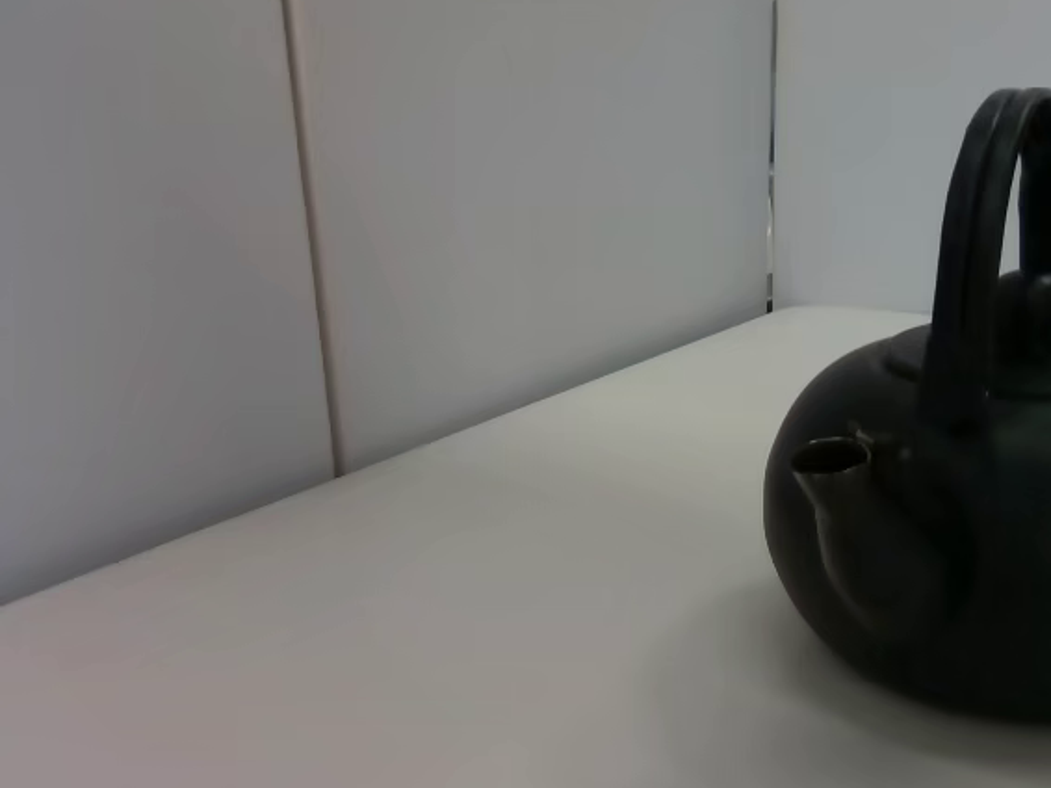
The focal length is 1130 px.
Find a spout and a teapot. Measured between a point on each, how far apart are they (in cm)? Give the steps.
Spout: pixel (884, 567), depth ≈ 25.7 cm
Teapot: pixel (975, 484), depth ≈ 26.4 cm
Difference in the image plane ≈ 2.9 cm
Depth difference = 26.4 − 25.7 = 0.7 cm
Distance = √(difference in the image plane² + depth difference²) = √(2.9² + 0.7²) = 3.0 cm
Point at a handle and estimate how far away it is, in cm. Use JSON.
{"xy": [1016, 125], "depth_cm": 27.5}
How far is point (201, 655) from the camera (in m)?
0.351
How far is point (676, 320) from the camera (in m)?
0.717
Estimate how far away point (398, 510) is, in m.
0.461
